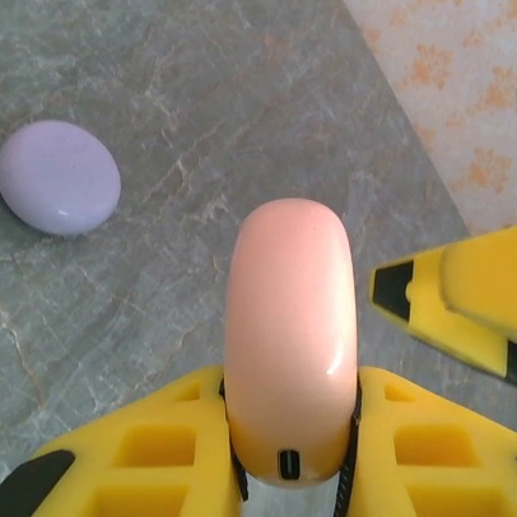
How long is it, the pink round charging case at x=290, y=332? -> 4.3 centimetres
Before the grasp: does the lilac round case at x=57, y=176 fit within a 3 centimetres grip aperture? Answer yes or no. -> no
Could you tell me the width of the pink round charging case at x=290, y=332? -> 1.9 centimetres
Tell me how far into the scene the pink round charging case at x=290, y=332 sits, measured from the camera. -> 6.8 centimetres
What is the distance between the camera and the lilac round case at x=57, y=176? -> 19.7 centimetres
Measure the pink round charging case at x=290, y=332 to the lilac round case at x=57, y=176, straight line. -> 16.1 centimetres
